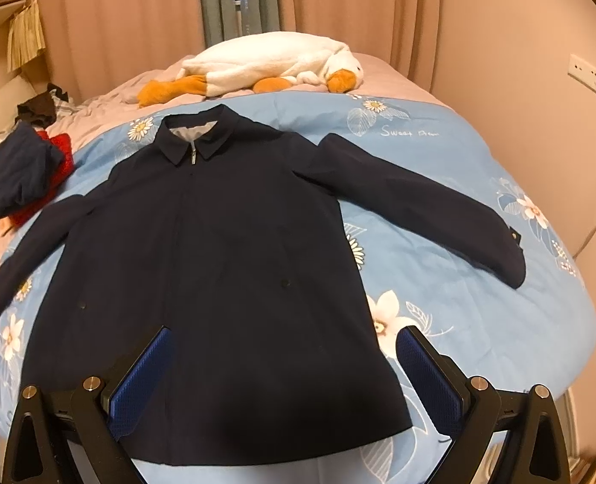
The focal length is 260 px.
<question>Which one is less deep in the scene, the white plush goose seen at [270, 65] or point [463, 111]? Tell me briefly.</question>
<answer>The white plush goose seen at [270, 65] is nearer.</answer>
<question>Point [443, 439] vs point [402, 263]: is the first one nearer the camera? Answer yes or no.</question>
<answer>yes</answer>
<question>What's the straight distance from point [463, 111] over to the white plush goose seen at [270, 65]? Answer in metres. Round it. Tell me briefly.</question>
<answer>Somewhere around 1.06 m.</answer>
<question>For this image, is the camera closer to point [276, 397] or not, when compared with point [233, 337]? Answer yes or no.</question>
<answer>yes</answer>
<question>Estimate the distance from the camera to point [321, 371]. Answer in metres. Round it. Tell me briefly.</question>
<answer>Close to 0.22 m.</answer>
<question>Range to point [213, 105]? Answer in metres. Round it. Tell me briefly.</question>
<answer>Somewhere near 0.53 m.</answer>
<question>How long would a straight line from point [233, 337] to point [321, 371] be? Answer in metres. Round it. Tell me briefly.</question>
<answer>They're about 0.10 m apart.</answer>
